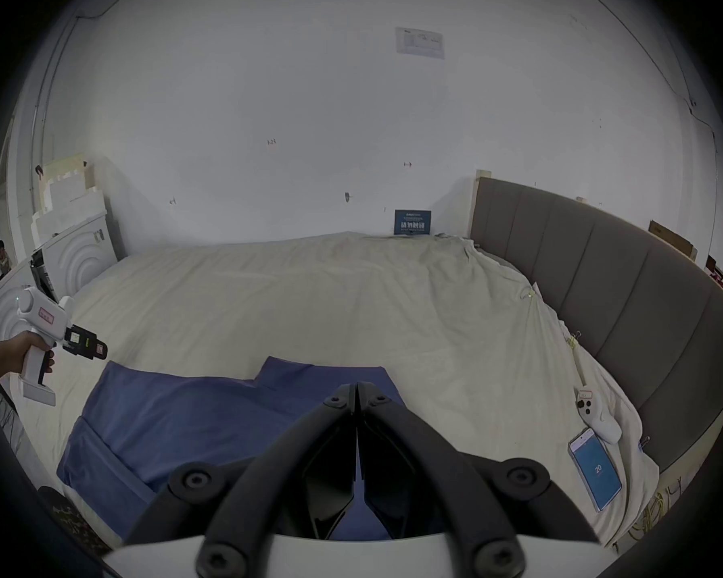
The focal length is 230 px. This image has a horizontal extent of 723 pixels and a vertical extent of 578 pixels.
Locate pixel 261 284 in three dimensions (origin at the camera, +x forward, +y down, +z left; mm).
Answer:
(623, -12, 288)

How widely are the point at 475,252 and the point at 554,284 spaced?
1.132 feet

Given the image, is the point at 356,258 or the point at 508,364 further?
the point at 356,258

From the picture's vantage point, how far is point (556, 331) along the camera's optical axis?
0.383 m

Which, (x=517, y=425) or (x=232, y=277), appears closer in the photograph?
(x=517, y=425)

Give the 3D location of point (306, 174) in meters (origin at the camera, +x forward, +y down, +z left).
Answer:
(0.924, -0.512, 0.244)

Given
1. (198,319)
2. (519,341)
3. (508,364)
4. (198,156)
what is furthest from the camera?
(198,156)

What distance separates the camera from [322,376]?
350 millimetres

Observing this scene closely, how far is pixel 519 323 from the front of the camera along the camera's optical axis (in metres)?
0.432

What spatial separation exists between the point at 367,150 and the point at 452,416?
99.4 cm

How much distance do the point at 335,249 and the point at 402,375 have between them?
0.602 meters

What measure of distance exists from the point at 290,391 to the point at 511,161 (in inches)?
51.29

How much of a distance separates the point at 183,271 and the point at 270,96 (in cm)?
83.6

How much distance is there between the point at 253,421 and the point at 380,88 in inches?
46.28

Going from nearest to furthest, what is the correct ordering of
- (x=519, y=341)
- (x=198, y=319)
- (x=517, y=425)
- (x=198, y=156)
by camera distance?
(x=517, y=425) → (x=519, y=341) → (x=198, y=319) → (x=198, y=156)

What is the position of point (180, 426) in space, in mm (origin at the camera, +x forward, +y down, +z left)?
(245, 220, 287)

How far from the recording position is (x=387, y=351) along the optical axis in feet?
1.334

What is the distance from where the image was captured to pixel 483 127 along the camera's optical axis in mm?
804

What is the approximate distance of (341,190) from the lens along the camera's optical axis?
0.968 meters

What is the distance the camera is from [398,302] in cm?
53.5

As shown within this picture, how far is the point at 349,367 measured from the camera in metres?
0.378

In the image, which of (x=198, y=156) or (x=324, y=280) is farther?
(x=198, y=156)

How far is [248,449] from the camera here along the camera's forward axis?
0.241m
